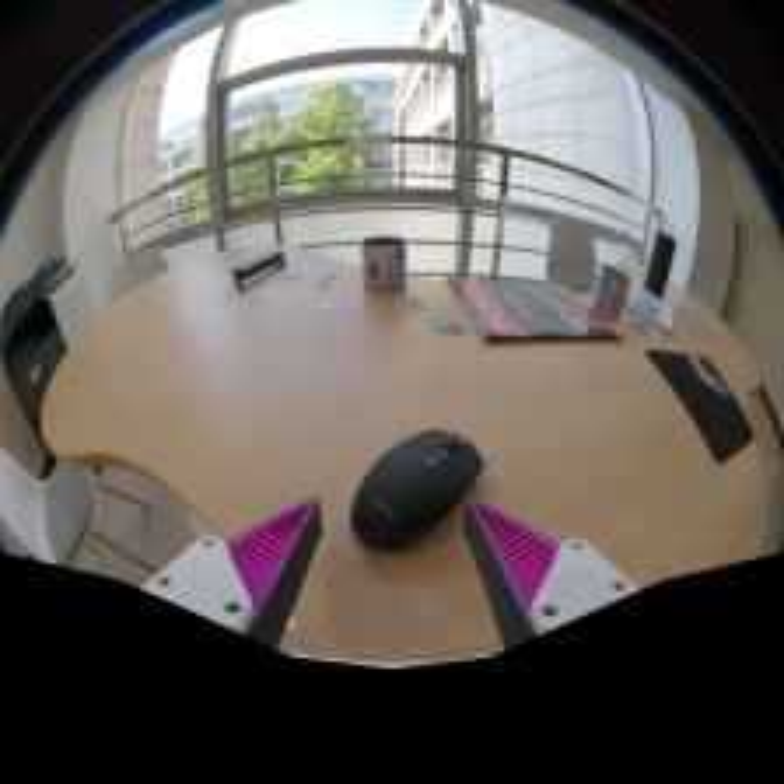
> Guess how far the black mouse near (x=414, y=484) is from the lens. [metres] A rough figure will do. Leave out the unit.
0.19
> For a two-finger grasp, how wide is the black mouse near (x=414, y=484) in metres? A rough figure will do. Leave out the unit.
0.06
